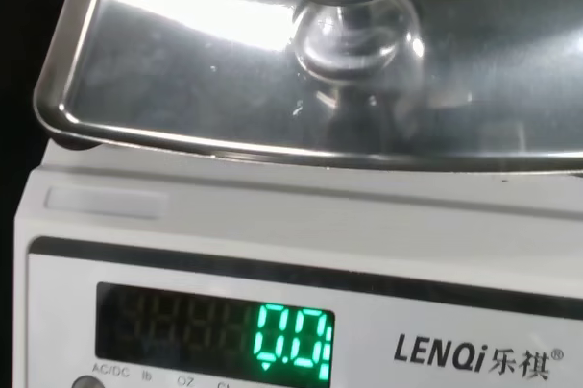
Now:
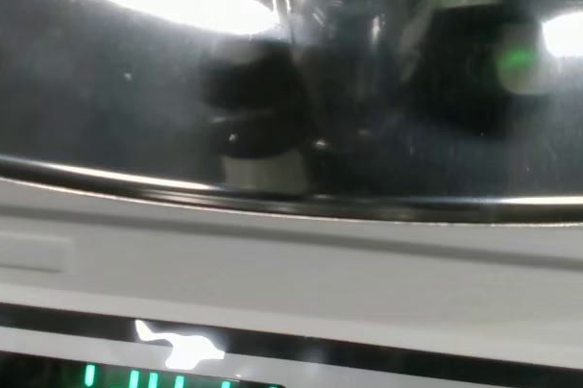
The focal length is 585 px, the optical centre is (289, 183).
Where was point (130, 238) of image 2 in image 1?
[210, 196]
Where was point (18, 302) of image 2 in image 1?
[123, 244]
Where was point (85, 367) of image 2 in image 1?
[174, 298]
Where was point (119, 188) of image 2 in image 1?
[207, 150]
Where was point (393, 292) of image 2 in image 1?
[422, 238]
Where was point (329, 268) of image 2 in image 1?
[370, 219]
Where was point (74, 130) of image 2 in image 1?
[171, 107]
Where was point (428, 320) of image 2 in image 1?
[451, 259]
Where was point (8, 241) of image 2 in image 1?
[114, 198]
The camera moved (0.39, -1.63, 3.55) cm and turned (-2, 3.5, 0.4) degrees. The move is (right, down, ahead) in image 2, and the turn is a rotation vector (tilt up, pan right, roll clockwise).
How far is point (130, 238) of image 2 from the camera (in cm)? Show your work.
In image 1: (210, 196)
Lens distortion: small
With the camera's turn undone = (210, 196) rotated by (2, -3.5, -0.4) degrees = (173, 176)
Shift in y = 176 − 238 = -62 px
Pixels from centre = 176 − 183 = -7 px
Depth = (focal length × move down − pixels from centre × move ahead) ÷ shift = (585 × (-1.63) − (-7) × 3.55) ÷ (-62) = (-953.55 − (-24.85)) ÷ (-62) = -928.7 ÷ (-62) = 15.0 cm
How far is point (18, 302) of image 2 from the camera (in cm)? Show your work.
In image 1: (123, 244)
Lens distortion: small
With the camera's turn undone = (123, 244) rotated by (2, -3.5, -0.4) degrees = (85, 226)
Shift in y = 226 − 302 = -76 px
Pixels from centre = 226 − 183 = 43 px
Depth = (focal length × move down − pixels from centre × move ahead) ÷ shift = (585 × (-1.63) − 43 × 3.55) ÷ (-76) = (-953.55 − 152.65) ÷ (-76) = -1106.2 ÷ (-76) = 14.6 cm
